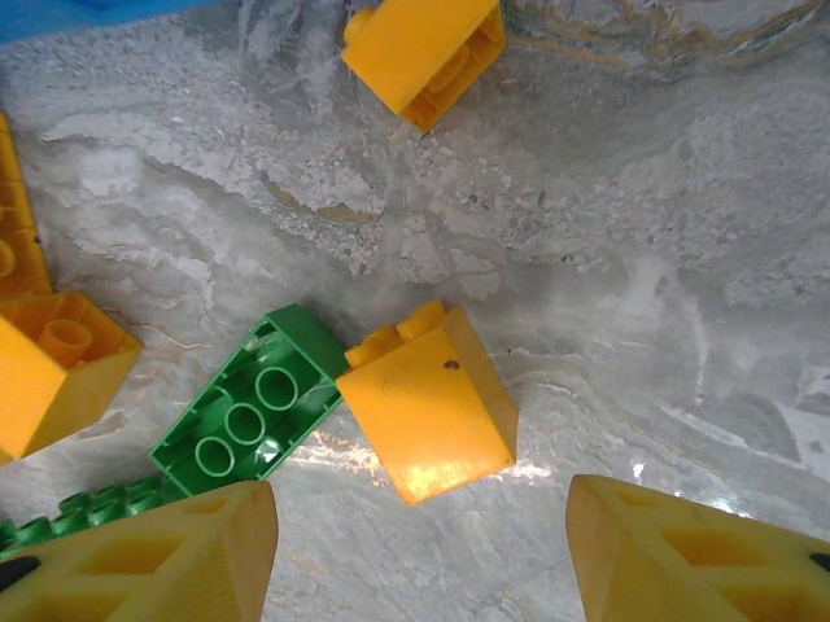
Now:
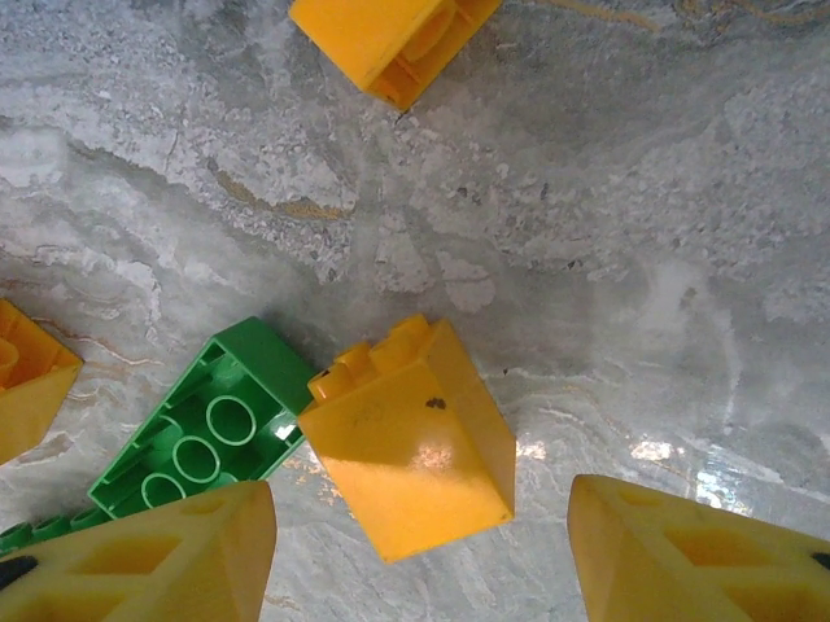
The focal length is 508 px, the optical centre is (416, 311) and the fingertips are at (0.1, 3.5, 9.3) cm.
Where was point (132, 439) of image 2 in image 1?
[189, 409]
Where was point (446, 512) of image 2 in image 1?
[460, 459]
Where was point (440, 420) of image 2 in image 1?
[455, 379]
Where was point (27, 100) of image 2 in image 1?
[112, 124]
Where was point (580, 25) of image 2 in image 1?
[568, 65]
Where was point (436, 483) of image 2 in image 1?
[451, 434]
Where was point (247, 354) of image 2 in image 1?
[292, 330]
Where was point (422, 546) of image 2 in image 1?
[440, 488]
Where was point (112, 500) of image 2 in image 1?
[169, 462]
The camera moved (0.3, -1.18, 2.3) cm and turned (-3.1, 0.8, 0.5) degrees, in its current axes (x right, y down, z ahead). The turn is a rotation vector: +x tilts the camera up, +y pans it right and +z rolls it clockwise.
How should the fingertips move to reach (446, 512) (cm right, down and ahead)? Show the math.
In image 1: (460, 459)
Lens distortion: small
With the camera's turn undone = (460, 459) rotated by (3.1, -0.8, -0.5) degrees = (453, 429)
Parallax in y = 429 − 512 = -83 px
Pixels from centre = 429 − 311 = 118 px
Depth = (focal length × move down − pixels from centre × move ahead) / parallax = (508 × (-1.18) − 118 × 2.3) / (-83) = (-599.44 − 271.4) / (-83) = -870.84 / (-83) = 10.5 cm
Right of the camera = (x − centre x) × depth / focal length = (446 − 416) × 10.5 / 508 = 0.6 cm
Down from the camera = (y − centre y) × depth / focal length = (512 − 311) × 10.5 / 508 = 4.2 cm
Offset = (right, down, depth) − fingertips = (0.6, 4.2, 10.5) − (0.1, 3.5, 9.3) = (0.5, 0.7, 1.2) cm
Would the fingertips close on that exact spot? maybe
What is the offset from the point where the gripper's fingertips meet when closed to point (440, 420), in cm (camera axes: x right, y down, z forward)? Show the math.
In image 1: (455, 379)
Lens distortion: small
With the camera's turn undone = (455, 379) rotated by (3.1, -0.8, -0.5) degrees = (448, 351)
Parallax in y = 351 − 420 = -69 px
Pixels from centre = 351 − 311 = 40 px
Depth = (focal length × move down − pixels from centre × move ahead) / parallax = (508 × (-1.18) − 40 × 2.3) / (-69) = (-599.44 − 92) / (-69) = -691.44 / (-69) = 10.0 cm
Right of the camera = (x − centre x) × depth / focal length = (440 − 416) × 10.0 / 508 = 0.5 cm
Down from the camera = (y − centre y) × depth / focal length = (420 − 311) × 10.0 / 508 = 2.1 cm
Offset = (right, down, depth) − fingertips = (0.5, 2.1, 10.0) − (0.1, 3.5, 9.3) = (0.4, -1.4, 0.7) cm
Would the fingertips close on that exact spot? maybe
